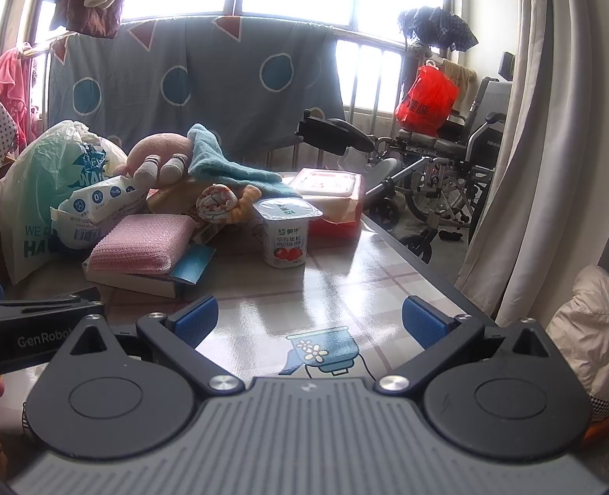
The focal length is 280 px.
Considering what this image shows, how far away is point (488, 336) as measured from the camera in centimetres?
7.5

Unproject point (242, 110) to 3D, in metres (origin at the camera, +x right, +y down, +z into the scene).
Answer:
(-0.332, -0.724, 1.387)

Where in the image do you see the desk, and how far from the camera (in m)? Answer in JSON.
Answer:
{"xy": [344, 266], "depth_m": 0.339}

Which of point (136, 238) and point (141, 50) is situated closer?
point (136, 238)

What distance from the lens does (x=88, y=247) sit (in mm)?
273

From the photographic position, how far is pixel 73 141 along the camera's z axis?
0.267 metres

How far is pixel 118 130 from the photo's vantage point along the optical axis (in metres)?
1.255

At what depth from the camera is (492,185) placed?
82.3 centimetres

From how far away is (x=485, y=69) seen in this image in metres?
1.339

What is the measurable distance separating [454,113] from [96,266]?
5.309ft

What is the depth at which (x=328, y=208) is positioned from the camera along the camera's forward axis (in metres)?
0.372

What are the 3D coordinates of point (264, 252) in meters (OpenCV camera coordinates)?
(-0.046, 0.005, 0.328)

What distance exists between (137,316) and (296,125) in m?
1.468

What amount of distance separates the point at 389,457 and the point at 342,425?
1.1cm

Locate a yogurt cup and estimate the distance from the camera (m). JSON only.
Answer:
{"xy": [288, 231], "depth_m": 0.306}

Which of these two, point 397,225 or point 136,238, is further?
point 397,225

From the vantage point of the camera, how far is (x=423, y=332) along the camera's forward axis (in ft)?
0.351

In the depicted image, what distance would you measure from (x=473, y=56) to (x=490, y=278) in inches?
64.59

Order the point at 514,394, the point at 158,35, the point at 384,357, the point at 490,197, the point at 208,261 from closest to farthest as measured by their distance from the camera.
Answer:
the point at 514,394 < the point at 384,357 < the point at 208,261 < the point at 490,197 < the point at 158,35
